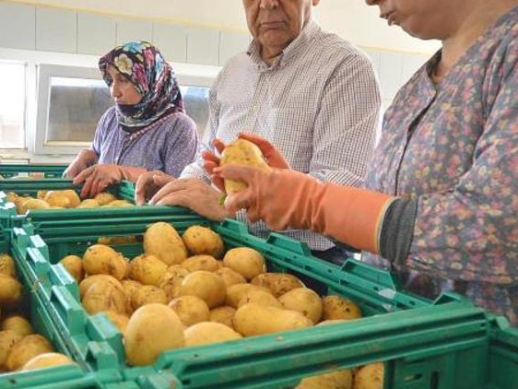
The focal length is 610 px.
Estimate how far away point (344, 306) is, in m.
0.982
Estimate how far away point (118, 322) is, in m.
0.910
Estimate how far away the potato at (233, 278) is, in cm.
114.7
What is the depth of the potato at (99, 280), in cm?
104.3
